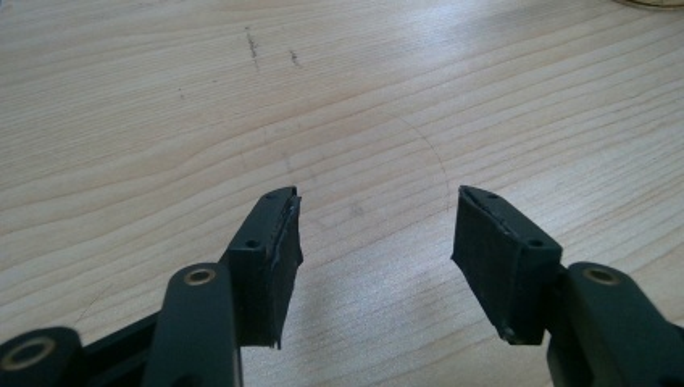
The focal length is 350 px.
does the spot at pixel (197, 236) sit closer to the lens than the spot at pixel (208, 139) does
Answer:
yes
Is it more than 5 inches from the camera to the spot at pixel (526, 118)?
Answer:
yes
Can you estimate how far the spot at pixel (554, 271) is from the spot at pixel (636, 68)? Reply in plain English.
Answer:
The real-world distance between the spot at pixel (636, 68) and the spot at pixel (554, 271) is approximately 6.8 inches.
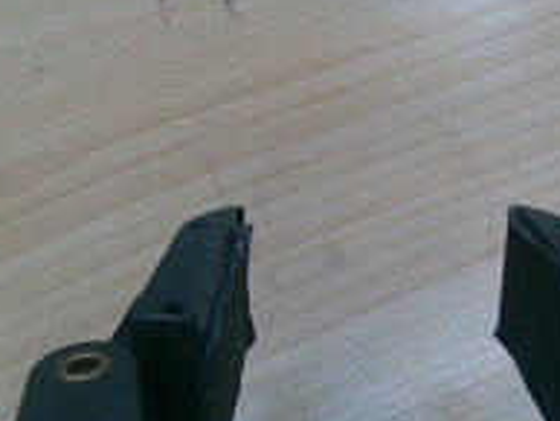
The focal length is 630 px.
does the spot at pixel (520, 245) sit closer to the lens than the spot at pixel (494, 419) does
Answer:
yes
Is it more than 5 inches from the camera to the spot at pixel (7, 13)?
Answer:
yes
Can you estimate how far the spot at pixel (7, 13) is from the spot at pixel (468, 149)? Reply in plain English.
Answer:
The real-world distance between the spot at pixel (468, 149) and the spot at pixel (7, 13) is approximately 6.3 inches.
